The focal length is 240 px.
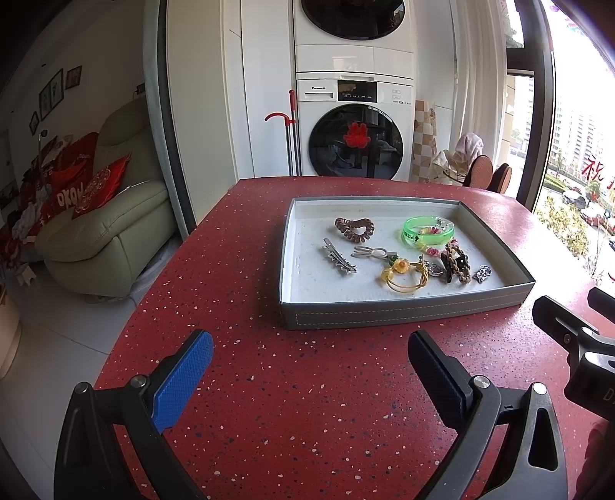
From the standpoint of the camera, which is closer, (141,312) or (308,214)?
(141,312)

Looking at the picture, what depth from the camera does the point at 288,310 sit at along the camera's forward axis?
0.19 meters

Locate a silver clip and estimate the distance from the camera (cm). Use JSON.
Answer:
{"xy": [338, 262], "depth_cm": 26.9}

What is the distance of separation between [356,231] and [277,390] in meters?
0.24

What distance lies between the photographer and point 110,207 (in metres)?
0.67

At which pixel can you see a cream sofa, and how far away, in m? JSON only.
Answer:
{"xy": [108, 227], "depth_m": 0.626}

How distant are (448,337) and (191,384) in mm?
210

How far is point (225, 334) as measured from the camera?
207 millimetres

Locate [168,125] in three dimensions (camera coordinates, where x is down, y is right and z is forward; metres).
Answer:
(-0.599, -0.618, 0.772)

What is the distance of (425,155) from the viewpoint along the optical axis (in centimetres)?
114.2

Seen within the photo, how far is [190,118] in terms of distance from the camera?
763 millimetres

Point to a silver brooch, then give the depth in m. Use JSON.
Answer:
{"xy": [482, 274], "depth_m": 0.234}

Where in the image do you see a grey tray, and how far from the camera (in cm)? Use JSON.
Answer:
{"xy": [404, 314], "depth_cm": 19.6}

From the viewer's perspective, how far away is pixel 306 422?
0.14 metres

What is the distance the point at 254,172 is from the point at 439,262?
118.9cm

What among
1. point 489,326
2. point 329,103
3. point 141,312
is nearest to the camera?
point 489,326

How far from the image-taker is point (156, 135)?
79.5 centimetres

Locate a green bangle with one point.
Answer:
[428, 231]

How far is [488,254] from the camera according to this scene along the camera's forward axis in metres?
0.27

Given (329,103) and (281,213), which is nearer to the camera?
(281,213)

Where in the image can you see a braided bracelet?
(457,262)

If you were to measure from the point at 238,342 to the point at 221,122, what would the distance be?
916 millimetres

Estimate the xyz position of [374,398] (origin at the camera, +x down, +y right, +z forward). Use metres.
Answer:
(0.102, 0.049, 0.153)
